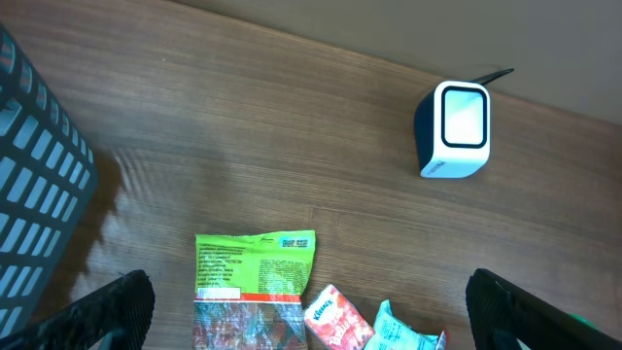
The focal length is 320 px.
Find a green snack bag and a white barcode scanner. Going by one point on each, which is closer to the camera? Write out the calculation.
Green snack bag: at (254, 267), depth ~ 36.3 cm
White barcode scanner: at (452, 115), depth ~ 42.9 cm
Depths: 36.3 < 42.9
Answer: green snack bag
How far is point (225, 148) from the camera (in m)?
0.43
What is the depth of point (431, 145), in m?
0.43
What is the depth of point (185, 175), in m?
0.41
